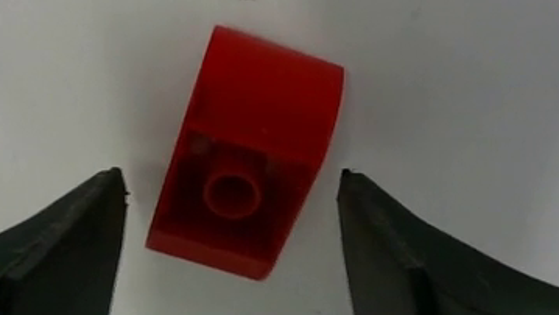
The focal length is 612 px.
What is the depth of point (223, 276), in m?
0.18
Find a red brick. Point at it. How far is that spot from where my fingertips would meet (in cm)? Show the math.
Where the fingertips would meet: at (230, 189), depth: about 14.9 cm
Red brick: at (249, 152), depth: about 14.0 cm
Forward = object depth - fingertip depth = 14.0 - 14.9 = -0.9 cm
Right of the fingertips: about 0.5 cm
Down from the fingertips: about -1.0 cm
Total distance = sqrt(forward^2 + right^2 + down^2) = sqrt((-0.9)^2 + 0.5^2 + (-1.0)^2) = 1.4 cm
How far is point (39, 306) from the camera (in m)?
0.09
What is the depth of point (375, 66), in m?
0.14
